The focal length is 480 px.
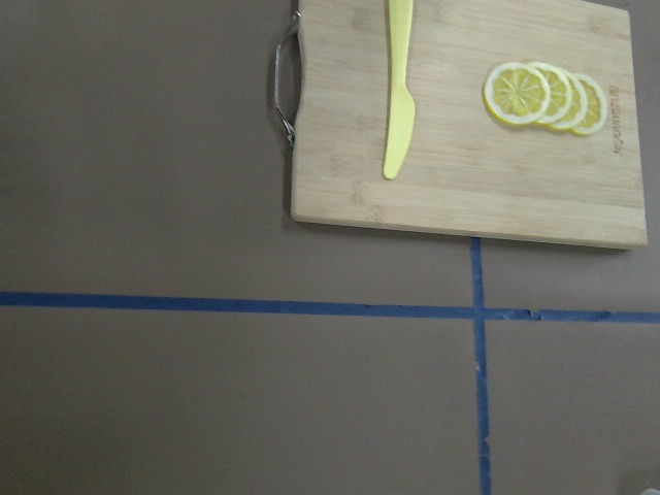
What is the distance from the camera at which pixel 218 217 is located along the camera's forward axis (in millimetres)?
383

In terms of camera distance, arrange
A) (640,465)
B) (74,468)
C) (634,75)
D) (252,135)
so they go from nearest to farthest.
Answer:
1. (74,468)
2. (252,135)
3. (640,465)
4. (634,75)

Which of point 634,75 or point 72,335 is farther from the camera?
point 634,75

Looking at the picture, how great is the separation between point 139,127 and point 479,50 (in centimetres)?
30.7

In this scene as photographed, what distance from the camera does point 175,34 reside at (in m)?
0.397

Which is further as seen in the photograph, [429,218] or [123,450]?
[429,218]

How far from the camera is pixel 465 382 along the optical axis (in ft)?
1.339

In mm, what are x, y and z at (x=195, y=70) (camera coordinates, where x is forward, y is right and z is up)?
(396, -112, 149)

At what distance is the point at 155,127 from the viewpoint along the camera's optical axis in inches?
15.07

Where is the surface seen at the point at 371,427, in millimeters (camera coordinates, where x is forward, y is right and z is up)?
(385, 33, -142)

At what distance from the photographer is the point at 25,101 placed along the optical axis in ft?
1.199

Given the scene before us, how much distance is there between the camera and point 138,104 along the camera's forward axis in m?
0.383

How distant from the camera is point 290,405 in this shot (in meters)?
0.374

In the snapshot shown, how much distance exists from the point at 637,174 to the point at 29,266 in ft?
1.750

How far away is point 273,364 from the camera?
14.77 inches

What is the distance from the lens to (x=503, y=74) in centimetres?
43.9

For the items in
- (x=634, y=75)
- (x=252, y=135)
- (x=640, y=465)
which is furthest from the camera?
(x=634, y=75)

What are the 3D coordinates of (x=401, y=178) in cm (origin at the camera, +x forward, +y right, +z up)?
(40.5, 6.0, 6.0)

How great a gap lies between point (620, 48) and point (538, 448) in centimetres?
39.2

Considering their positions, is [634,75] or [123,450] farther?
[634,75]

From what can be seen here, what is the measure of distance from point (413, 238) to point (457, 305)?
0.229 feet

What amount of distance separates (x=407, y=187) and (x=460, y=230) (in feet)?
0.193

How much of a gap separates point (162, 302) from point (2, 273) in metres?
0.113
